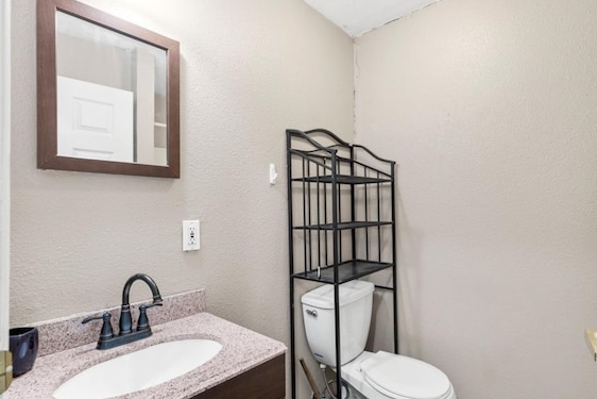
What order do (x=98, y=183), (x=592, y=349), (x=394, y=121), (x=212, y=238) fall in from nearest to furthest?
(x=592, y=349) → (x=98, y=183) → (x=212, y=238) → (x=394, y=121)

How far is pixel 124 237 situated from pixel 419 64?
1.79m

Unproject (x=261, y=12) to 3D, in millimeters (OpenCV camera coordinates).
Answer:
(-180, -922, 1549)

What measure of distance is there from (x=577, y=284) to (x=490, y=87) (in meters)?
1.02

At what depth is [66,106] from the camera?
0.95 metres

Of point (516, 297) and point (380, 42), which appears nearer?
point (516, 297)

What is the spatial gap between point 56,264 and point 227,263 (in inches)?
23.6

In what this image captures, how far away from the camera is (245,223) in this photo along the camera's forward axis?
4.69ft

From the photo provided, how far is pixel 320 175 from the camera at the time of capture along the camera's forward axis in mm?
1800

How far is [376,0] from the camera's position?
5.78 ft

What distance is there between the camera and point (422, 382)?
1.42 meters

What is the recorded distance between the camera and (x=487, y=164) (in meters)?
1.61

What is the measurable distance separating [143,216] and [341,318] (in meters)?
1.05

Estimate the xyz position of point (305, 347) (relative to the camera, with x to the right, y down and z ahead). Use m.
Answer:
(0.04, 0.83, 1.71)

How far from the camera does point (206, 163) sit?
1.29 metres

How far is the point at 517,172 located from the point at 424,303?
0.86 meters

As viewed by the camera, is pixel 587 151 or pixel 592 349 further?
pixel 587 151

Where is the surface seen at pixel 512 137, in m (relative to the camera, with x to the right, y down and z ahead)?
(1.07, -0.31, 1.54)

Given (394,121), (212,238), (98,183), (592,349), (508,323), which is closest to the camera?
(592,349)

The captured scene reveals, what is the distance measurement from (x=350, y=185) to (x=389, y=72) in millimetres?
749

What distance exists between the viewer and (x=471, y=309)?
1639mm

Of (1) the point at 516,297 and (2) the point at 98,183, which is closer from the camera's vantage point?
(2) the point at 98,183

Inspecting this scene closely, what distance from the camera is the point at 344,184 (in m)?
2.05
